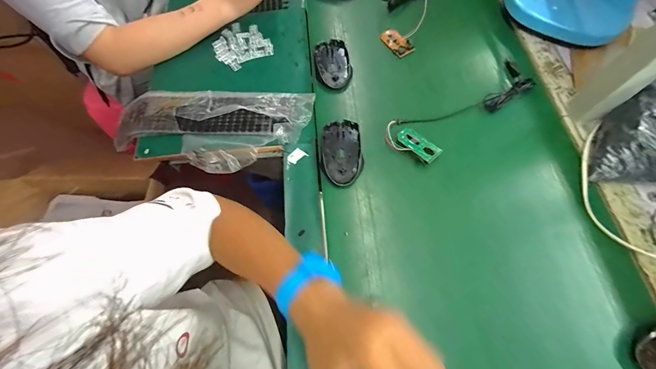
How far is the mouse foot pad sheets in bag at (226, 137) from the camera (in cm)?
47.2
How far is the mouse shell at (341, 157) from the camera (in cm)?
45.4
